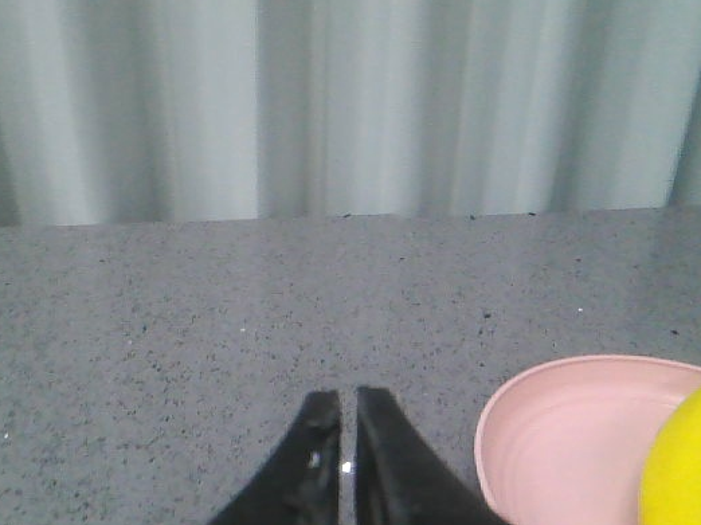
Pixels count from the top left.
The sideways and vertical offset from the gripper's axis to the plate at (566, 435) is 11.8 centimetres right and 12.7 centimetres down.
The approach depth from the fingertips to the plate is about 20.0 centimetres.
